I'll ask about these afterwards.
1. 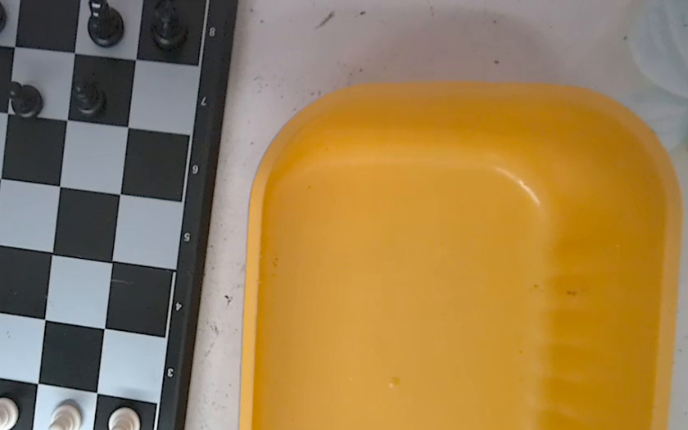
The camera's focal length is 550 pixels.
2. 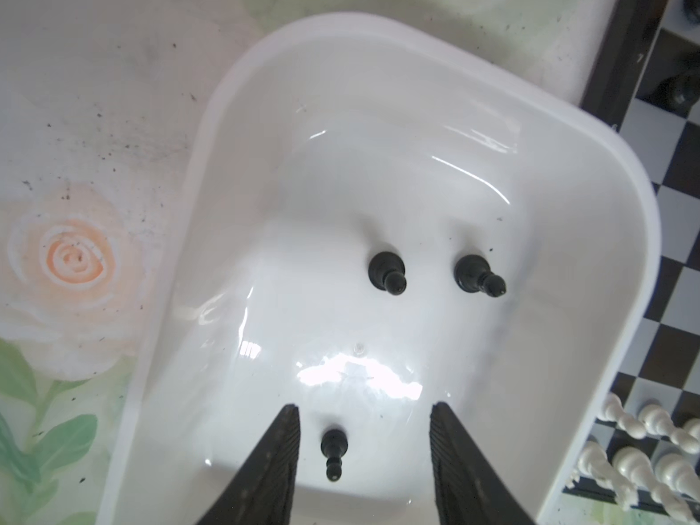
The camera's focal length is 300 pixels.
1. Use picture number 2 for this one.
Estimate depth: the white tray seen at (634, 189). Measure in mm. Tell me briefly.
Roughly 98 mm from the viewpoint.
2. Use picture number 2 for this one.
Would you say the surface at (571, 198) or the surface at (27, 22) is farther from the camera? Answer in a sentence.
It would be the surface at (27, 22).
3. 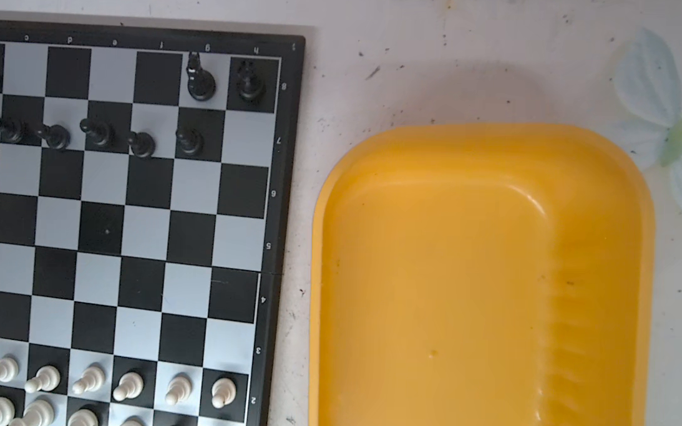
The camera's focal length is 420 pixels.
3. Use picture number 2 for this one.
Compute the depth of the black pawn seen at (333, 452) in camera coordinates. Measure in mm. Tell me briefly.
172 mm from the camera.
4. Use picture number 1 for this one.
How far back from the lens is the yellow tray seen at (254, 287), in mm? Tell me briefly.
Somewhere near 226 mm.
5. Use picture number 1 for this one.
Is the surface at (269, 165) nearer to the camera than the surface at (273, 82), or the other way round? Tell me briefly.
The surface at (269, 165), I think.
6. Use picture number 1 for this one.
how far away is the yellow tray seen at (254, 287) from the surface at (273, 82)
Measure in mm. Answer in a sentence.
That's roughly 119 mm.
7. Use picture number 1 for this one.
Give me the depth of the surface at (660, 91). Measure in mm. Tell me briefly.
Looks like 345 mm.
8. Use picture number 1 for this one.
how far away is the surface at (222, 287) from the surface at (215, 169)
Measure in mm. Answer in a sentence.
The distance is about 58 mm.
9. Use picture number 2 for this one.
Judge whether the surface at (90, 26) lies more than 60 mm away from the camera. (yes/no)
yes
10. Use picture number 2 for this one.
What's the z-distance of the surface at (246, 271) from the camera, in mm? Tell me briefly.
159 mm from the camera.
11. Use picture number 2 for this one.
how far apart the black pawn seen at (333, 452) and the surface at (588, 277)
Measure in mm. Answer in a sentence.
It's about 153 mm.
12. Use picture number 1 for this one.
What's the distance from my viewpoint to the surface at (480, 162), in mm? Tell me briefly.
Looks like 315 mm.
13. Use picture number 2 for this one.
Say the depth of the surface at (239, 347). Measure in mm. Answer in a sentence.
It's 170 mm away.
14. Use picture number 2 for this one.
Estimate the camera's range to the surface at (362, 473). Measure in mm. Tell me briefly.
188 mm from the camera.
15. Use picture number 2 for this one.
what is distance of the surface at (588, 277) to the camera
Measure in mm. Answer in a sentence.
I'd estimate 122 mm.
